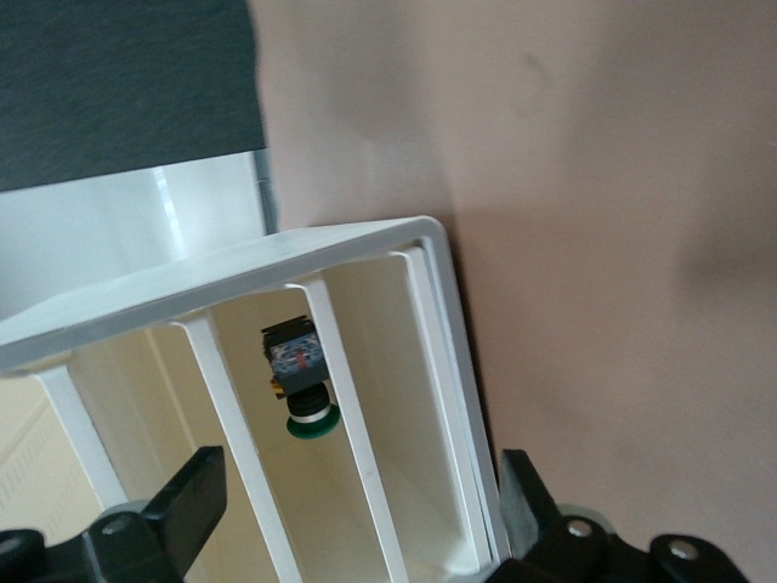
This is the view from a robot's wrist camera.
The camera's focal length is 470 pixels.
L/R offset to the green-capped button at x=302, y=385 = Left: 0.049 m.
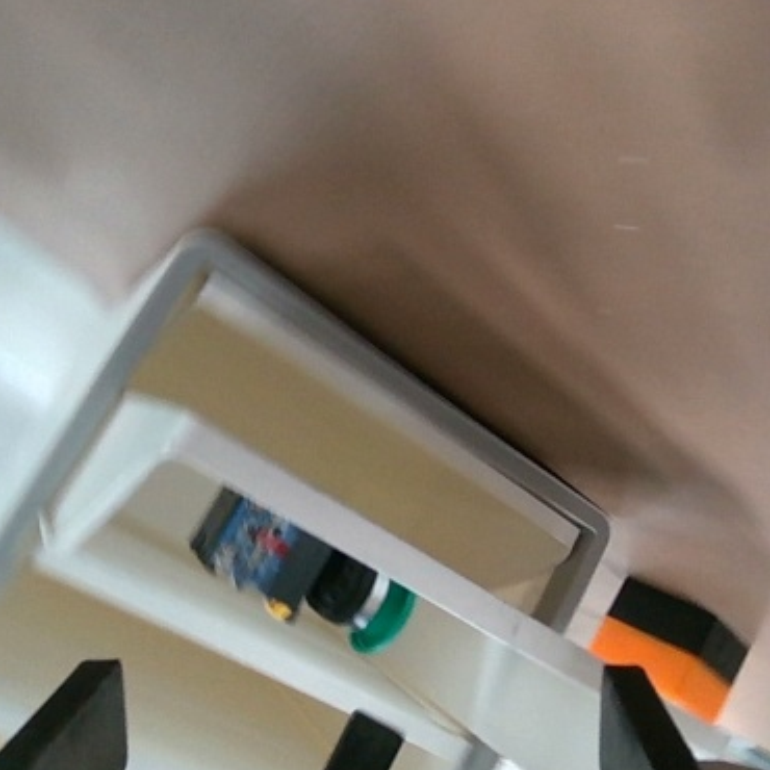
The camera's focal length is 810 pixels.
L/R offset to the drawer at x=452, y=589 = Right: 0.025 m.
